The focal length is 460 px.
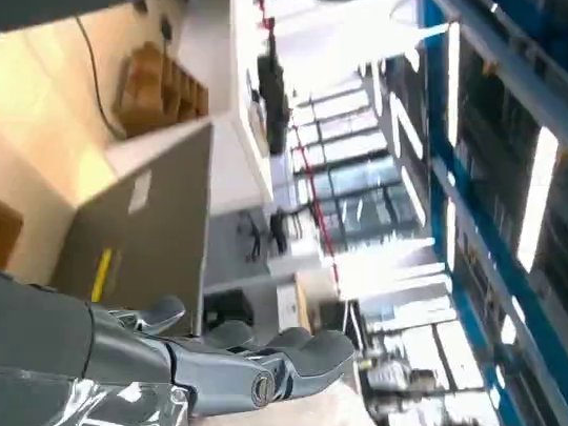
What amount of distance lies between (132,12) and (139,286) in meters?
0.711

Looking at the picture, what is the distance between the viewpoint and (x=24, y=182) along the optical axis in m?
0.508

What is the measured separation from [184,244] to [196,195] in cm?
6.3

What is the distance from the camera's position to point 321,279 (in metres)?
3.214

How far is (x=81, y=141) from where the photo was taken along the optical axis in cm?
65.8

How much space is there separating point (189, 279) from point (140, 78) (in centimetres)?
52.7

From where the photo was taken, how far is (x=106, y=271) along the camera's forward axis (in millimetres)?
470

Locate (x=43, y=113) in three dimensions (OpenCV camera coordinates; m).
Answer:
(-0.316, -0.132, 0.566)

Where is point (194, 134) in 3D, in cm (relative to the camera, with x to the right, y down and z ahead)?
(-11.0, -9.6, 54.5)

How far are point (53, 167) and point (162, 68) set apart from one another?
0.306 m

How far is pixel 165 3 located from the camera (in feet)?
3.665

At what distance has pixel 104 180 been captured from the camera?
719 millimetres

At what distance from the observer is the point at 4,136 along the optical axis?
1.585 feet

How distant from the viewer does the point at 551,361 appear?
12.392 ft

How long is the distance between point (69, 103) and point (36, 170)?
151 millimetres

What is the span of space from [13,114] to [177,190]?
0.732 feet

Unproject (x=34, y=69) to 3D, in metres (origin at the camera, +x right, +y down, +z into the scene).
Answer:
(-0.324, -0.187, 0.557)

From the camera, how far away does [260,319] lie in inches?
128.03
